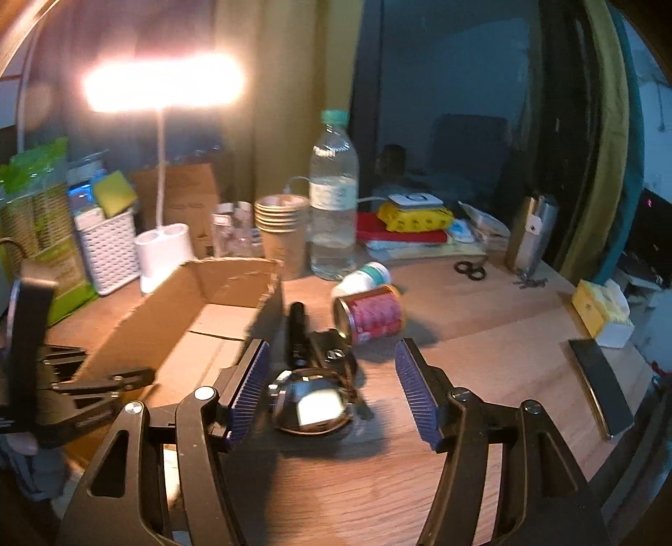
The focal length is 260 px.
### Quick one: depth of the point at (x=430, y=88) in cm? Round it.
51

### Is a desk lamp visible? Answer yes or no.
Yes

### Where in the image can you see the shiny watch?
(x=313, y=405)

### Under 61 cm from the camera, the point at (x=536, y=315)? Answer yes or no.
Yes

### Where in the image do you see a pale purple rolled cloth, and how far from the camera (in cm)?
Not in frame

